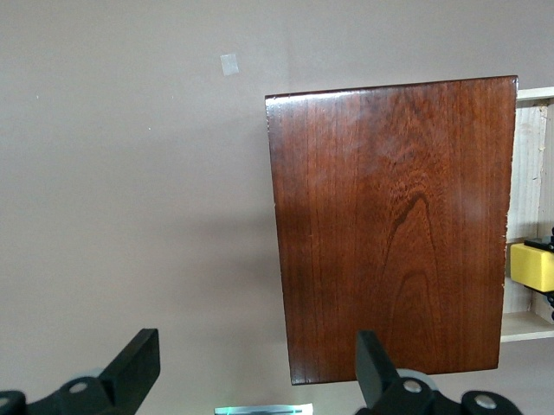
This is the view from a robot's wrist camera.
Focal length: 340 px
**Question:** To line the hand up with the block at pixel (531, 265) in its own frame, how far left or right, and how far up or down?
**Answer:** Move the gripper 33.4 cm right and 3.1 cm down.

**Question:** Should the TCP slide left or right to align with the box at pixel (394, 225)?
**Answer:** Right, that's it.

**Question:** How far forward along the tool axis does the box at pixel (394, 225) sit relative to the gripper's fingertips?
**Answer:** 20.8 cm forward.

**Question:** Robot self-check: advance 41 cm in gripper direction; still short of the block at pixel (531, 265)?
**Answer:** no

